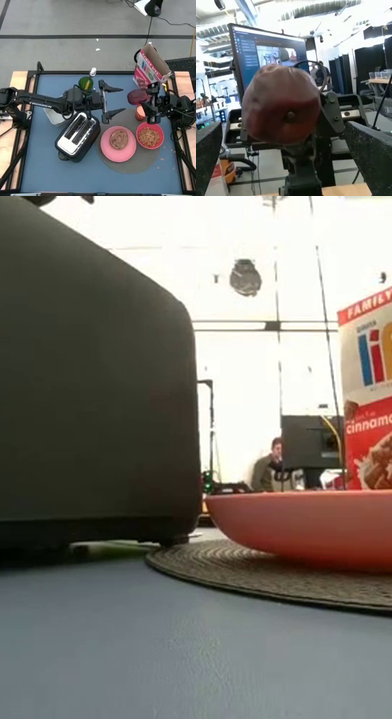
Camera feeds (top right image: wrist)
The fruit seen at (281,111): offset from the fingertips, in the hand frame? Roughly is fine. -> 3 millimeters to the left, then 5 millimeters up, then 18 millimeters forward.
